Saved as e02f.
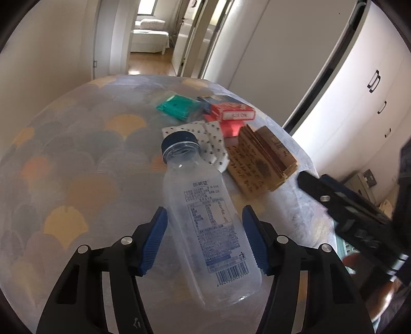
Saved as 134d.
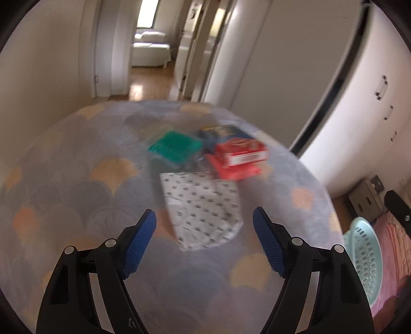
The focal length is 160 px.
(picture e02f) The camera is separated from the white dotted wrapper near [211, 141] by 0.169m.
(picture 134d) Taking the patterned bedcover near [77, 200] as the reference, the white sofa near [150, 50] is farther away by 2.256m.
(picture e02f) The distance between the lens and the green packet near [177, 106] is 0.209m.
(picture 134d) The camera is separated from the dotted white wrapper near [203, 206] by 0.154m.
